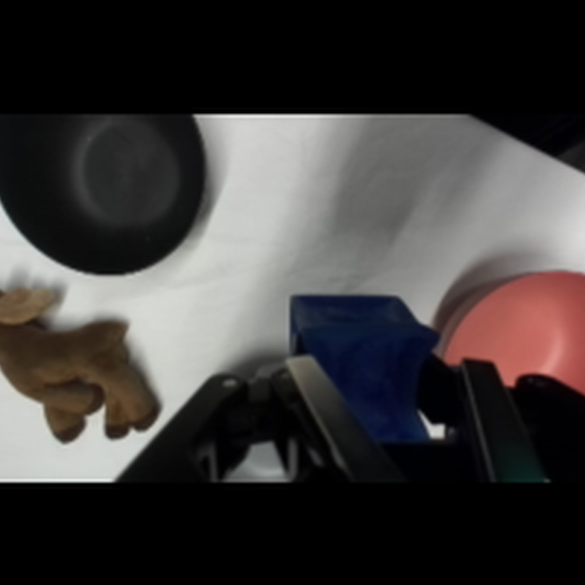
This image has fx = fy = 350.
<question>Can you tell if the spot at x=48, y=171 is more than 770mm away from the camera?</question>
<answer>no</answer>
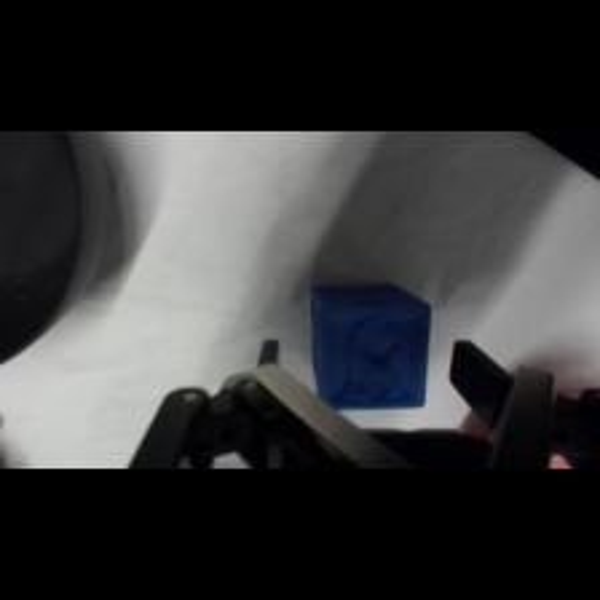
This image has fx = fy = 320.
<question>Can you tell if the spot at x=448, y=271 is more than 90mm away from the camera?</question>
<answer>yes</answer>
